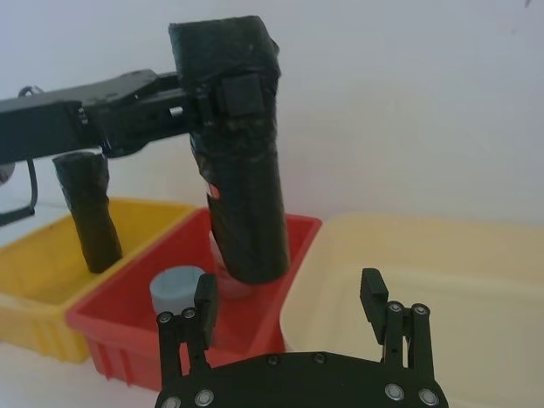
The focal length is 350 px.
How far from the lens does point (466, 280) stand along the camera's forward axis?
1.367 feet

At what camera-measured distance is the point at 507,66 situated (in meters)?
0.390

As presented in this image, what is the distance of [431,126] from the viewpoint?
0.436 metres

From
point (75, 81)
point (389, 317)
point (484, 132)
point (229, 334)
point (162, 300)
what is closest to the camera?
point (389, 317)

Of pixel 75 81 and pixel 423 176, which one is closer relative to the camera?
pixel 423 176

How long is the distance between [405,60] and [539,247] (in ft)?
0.877

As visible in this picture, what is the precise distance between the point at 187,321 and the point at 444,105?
41.2 centimetres

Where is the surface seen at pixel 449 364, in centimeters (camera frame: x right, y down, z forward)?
(16.2, 14.7, 31.1)

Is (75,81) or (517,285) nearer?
(517,285)

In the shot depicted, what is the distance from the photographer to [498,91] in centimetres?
40.1

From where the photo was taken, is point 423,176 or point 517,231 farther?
point 423,176

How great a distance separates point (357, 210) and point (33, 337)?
1.363 ft

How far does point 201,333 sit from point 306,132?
39.0 centimetres

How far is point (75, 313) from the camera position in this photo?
11.58 inches

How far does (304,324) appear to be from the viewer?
1.114ft

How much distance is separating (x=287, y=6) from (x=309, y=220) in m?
0.275

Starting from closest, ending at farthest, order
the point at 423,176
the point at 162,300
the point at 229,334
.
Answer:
the point at 162,300, the point at 229,334, the point at 423,176

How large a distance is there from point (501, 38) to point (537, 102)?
8.5 centimetres

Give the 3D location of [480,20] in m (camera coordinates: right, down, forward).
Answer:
(0.235, -0.207, 0.382)

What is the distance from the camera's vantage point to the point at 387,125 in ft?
1.482

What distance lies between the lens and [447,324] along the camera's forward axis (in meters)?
0.357

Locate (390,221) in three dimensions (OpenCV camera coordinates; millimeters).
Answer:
(148, 22, 428)

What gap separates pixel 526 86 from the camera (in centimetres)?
39.1
